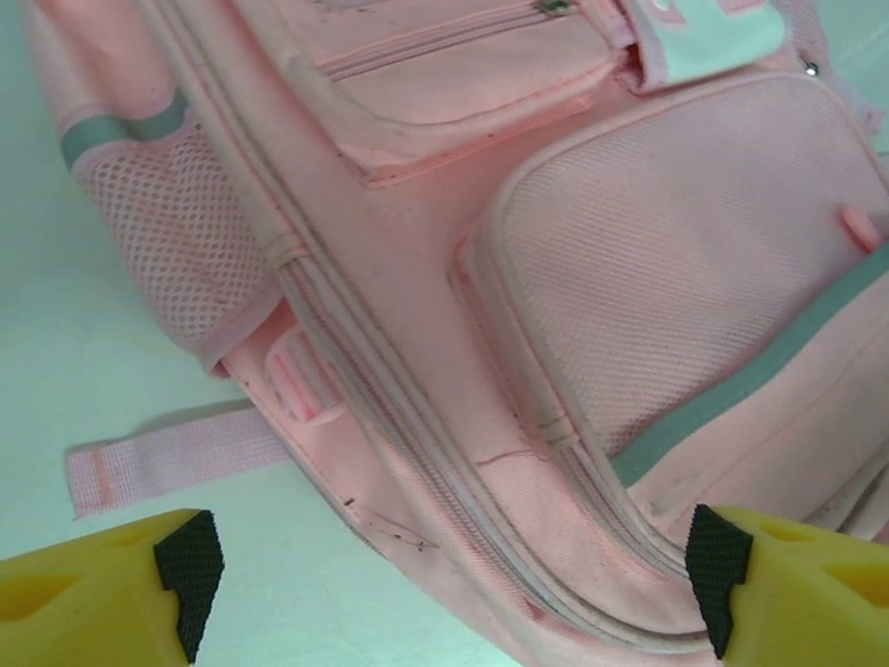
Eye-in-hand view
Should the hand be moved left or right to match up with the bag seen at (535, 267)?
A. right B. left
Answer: A.
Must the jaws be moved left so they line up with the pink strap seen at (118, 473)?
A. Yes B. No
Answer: A.
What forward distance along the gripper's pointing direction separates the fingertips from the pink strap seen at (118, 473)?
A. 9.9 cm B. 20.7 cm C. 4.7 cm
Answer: A.
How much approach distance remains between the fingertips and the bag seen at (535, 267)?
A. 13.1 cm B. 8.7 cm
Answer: B.
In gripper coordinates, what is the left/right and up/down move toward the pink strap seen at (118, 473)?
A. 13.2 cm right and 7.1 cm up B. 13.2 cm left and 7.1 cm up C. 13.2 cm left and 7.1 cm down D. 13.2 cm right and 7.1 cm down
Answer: C.
